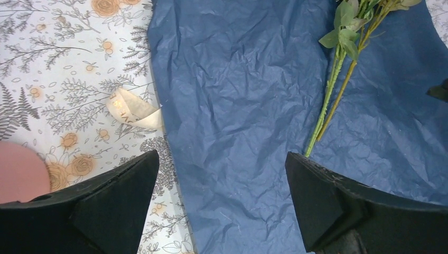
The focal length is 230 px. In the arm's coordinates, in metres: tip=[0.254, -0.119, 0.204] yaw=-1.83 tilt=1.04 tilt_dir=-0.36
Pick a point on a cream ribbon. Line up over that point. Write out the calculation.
Cream ribbon: pixel (131, 110)
Where the gripper would land: (201, 162)
Offset right in the image ≈ -0.102 m
Offset up in the image ≈ 0.072 m
Image right, in the arm's axes = (cos(yaw), sin(yaw)) = (cos(-1.83), sin(-1.83)) = (-0.256, -0.967)
Image up, in the arm's axes = (-sin(yaw), cos(yaw)) = (0.967, -0.256)
Move = offset right × image right + offset up × image up = -0.102 × (-0.256, -0.967) + 0.072 × (0.967, -0.256) = (0.096, 0.080) m
Target = tip + move = (0.254, -0.119) + (0.096, 0.080) = (0.350, -0.039) m
Distance to move = √(0.096² + 0.080²) = 0.125 m
Lined up before moving (within 0.02 m)? 0.125 ≥ 0.02, so no
